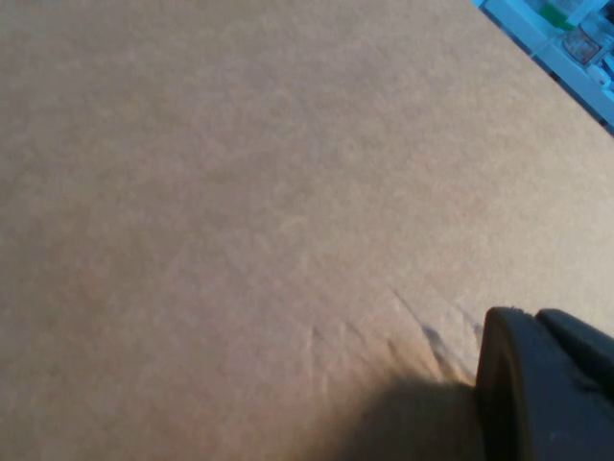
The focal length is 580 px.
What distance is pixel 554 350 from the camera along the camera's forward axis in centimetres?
9.8

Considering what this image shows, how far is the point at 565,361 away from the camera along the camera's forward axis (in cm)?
9.5

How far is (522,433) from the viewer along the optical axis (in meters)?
0.075

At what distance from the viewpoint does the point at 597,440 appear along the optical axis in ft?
0.239

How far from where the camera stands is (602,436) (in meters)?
0.074

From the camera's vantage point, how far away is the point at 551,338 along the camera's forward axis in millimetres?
104

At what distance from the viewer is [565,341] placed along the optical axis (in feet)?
0.328

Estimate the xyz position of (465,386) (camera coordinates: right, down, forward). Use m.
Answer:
(0.033, 0.030, 0.117)

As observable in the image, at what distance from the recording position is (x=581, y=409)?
8.1cm

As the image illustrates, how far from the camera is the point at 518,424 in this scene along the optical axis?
7.9 cm
